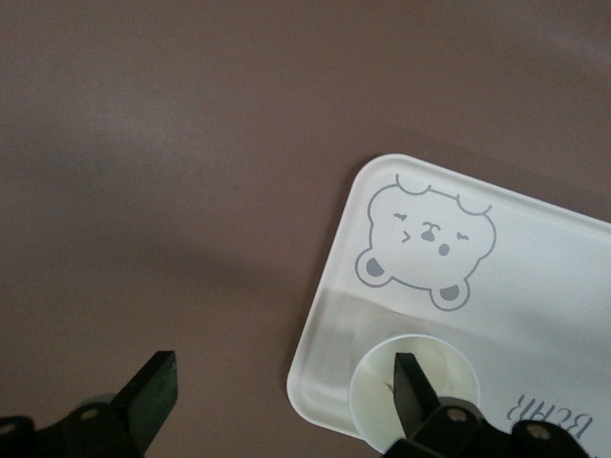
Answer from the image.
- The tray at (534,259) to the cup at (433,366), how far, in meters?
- 0.117 meters
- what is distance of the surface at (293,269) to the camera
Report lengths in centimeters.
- 29.8 centimeters
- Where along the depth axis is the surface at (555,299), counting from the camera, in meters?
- 0.291 meters
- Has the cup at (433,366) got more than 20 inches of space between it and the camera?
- nope
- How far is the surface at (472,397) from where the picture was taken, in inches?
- 8.6 inches
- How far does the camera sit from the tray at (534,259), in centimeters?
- 28.9 centimeters
